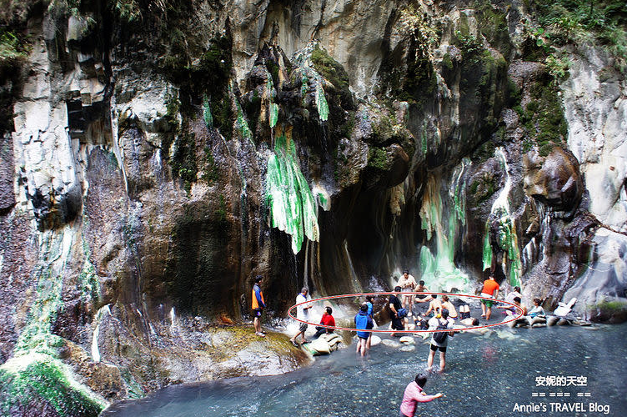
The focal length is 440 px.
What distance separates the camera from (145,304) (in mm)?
8286

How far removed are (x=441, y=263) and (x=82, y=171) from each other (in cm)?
1177

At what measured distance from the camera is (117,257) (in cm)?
828

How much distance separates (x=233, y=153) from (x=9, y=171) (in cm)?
430

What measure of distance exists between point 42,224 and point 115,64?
11.7 ft

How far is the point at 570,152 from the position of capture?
14.4 metres

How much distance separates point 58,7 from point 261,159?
5.04 m

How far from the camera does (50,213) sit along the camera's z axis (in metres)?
8.15

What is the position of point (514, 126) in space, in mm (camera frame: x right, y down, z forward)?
(7211, -2950, 15552)

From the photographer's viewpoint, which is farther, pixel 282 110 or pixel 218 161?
pixel 282 110

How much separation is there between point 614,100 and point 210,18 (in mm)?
13204

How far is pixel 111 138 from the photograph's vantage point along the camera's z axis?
9.17 m

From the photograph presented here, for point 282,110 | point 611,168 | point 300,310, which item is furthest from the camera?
point 611,168

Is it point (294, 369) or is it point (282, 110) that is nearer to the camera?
point (294, 369)

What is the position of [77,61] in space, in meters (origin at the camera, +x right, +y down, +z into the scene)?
(-4.79, -2.98, 8.94)

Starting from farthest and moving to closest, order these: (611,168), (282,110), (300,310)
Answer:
(611,168) > (282,110) > (300,310)

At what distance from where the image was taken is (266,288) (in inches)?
385

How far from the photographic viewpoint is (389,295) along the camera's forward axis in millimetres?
12132

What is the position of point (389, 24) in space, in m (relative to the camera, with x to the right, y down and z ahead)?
(2.35, -5.65, 13.40)

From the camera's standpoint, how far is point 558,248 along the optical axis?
12.8 metres

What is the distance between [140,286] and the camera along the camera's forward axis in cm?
835

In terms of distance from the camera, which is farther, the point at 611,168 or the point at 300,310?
the point at 611,168

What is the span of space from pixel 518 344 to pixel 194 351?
6380mm
